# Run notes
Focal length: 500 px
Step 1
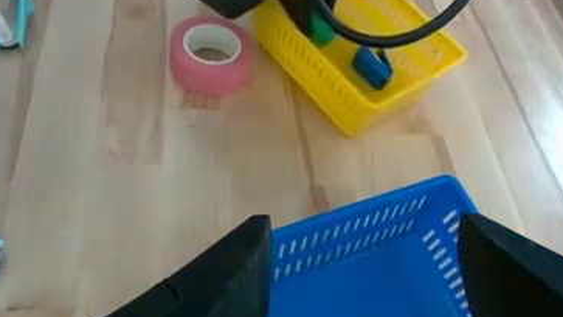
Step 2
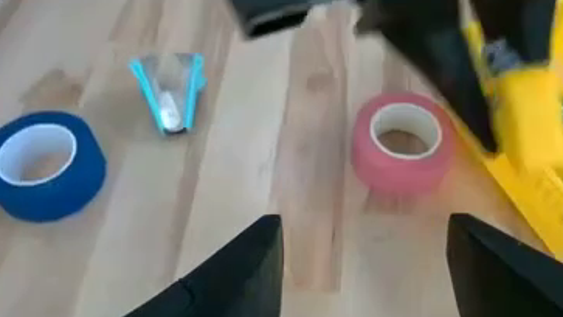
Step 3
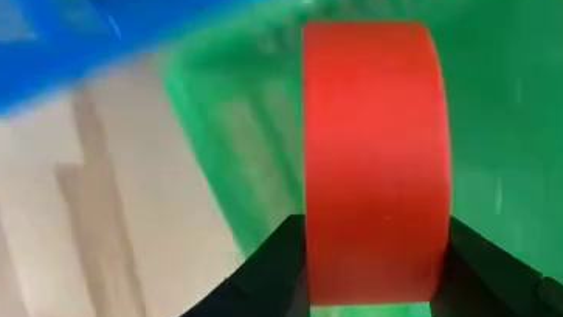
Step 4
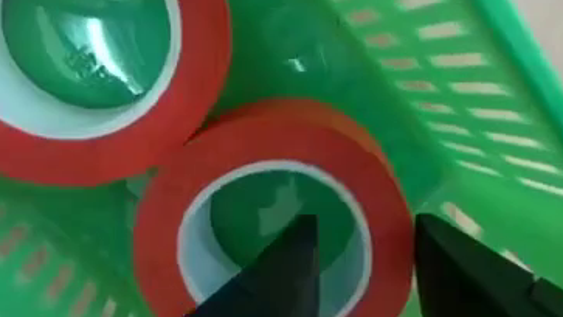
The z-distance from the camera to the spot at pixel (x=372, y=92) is one hundred thirty-two millimetres.
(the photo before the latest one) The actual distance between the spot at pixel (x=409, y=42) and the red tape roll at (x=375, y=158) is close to twenty-six millimetres.
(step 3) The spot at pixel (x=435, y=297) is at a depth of ninety-nine millimetres.
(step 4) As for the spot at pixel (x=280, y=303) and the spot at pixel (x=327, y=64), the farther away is the spot at pixel (x=327, y=64).
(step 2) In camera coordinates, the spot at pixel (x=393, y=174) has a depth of two hundred seventy-nine millimetres.
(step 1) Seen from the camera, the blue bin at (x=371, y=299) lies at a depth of three hundred twelve millimetres.
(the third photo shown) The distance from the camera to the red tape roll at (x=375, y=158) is eighty-five millimetres.
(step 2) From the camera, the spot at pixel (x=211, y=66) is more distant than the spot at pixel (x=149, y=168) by fifty millimetres.
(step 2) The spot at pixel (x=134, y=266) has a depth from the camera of two hundred seventy-two millimetres.
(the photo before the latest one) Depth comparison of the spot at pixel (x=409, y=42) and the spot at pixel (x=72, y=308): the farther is the spot at pixel (x=72, y=308).
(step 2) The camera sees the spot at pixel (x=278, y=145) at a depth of three hundred sixteen millimetres.
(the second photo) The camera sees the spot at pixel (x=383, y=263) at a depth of two hundred sixty-seven millimetres.
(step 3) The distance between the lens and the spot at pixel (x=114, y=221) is one hundred ninety-nine millimetres.
